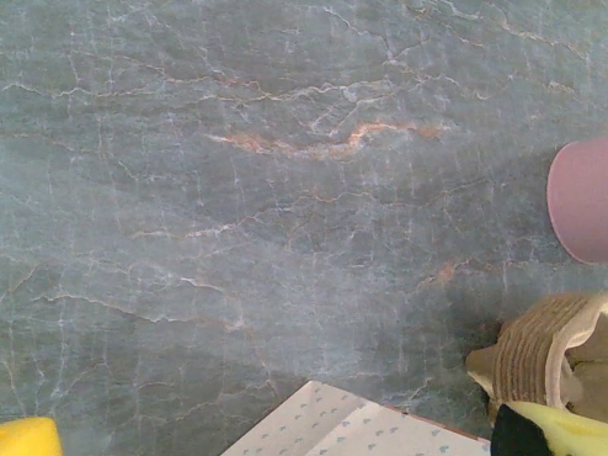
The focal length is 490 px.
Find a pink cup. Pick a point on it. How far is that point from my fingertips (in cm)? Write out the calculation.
Where the fingertips would meet: pixel (274, 428), depth: about 9.4 cm
Pink cup: pixel (598, 176), depth: about 35.7 cm
Ahead = object depth - fingertip depth = 35.7 - 9.4 = 26.3 cm
Right of the fingertips: about 24.5 cm
Down from the fingertips: about -8.8 cm
Total distance = sqrt(ahead^2 + right^2 + down^2) = sqrt(26.3^2 + 24.5^2 + (-8.8)^2) = 37.0 cm
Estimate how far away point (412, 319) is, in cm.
31.8
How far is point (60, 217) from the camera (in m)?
0.227
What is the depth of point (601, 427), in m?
0.077
